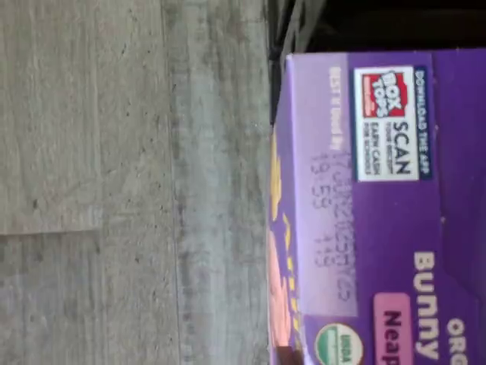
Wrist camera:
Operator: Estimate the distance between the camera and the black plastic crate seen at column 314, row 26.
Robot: About 19.4 cm from the camera.
